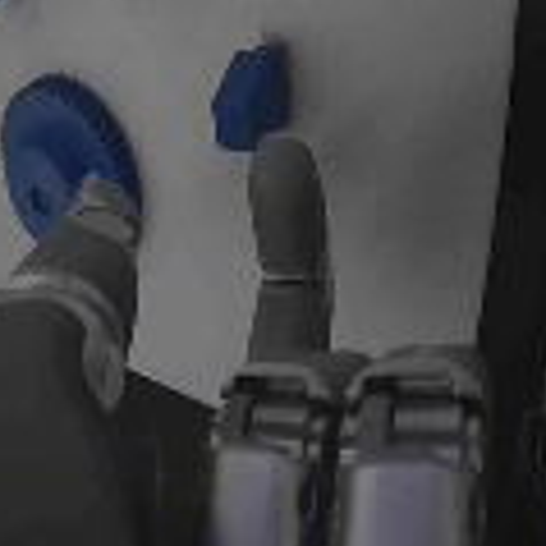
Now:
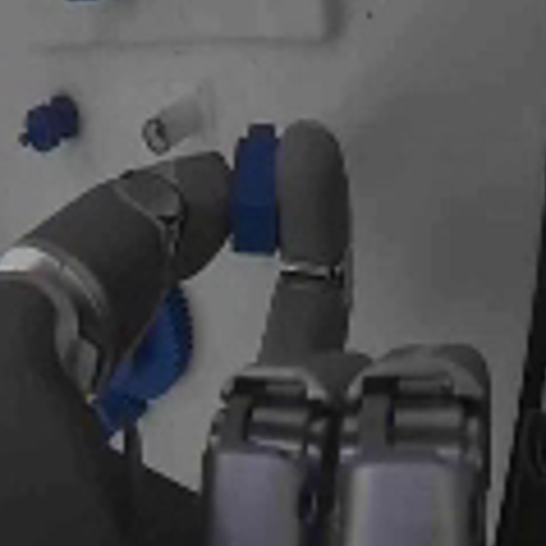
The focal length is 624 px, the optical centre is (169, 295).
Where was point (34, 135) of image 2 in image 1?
out of view
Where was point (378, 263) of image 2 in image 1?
[339, 97]
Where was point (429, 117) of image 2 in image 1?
out of view
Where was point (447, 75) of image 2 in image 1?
out of view
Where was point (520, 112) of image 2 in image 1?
out of view
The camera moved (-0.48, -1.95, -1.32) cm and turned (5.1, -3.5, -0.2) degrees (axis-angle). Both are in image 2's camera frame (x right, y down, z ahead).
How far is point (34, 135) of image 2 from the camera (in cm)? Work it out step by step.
Match in image 1: out of view, so can't triangulate
Estimated depth: about 21.0 cm
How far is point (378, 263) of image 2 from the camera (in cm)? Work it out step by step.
Match in image 1: (339, 97)
Lens distortion: too large to triangulate
Estimated depth: about 16.5 cm
